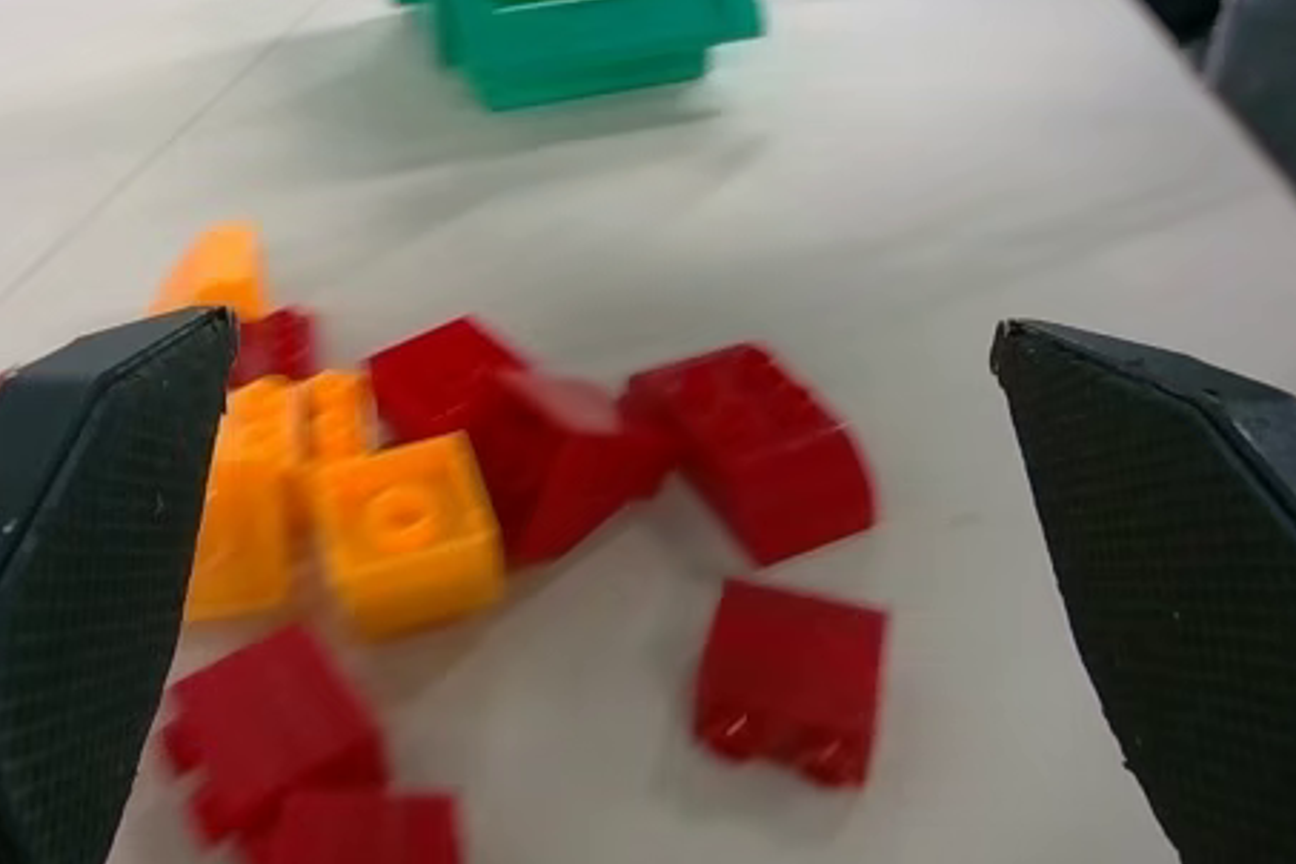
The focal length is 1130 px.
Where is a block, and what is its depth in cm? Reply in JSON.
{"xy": [762, 447], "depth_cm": 23.8}
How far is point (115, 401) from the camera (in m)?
0.075
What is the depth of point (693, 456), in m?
0.247
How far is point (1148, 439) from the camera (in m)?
0.079
